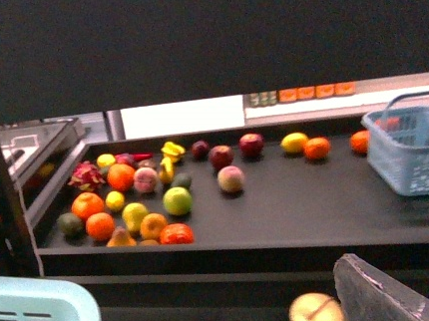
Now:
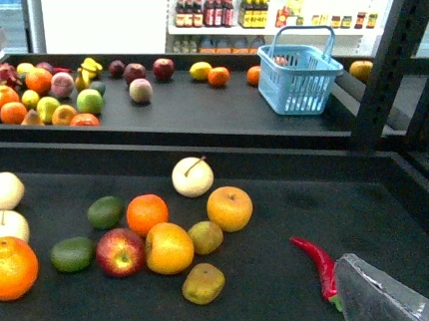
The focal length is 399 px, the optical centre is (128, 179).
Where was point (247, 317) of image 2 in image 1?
out of view
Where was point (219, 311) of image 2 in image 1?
out of view
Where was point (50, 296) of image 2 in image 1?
out of view
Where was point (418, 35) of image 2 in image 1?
out of view
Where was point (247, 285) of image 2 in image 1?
out of view
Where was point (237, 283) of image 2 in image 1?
out of view
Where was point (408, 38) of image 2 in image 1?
out of view
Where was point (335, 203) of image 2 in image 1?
out of view
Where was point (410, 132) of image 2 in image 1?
out of view
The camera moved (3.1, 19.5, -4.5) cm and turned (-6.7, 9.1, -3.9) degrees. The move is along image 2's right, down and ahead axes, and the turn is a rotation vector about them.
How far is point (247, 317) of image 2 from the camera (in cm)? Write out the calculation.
In image 1: out of view, so can't triangulate
Estimated depth ≈ 59.9 cm
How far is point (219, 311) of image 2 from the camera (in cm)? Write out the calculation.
In image 1: out of view, so can't triangulate
Estimated depth ≈ 60.8 cm
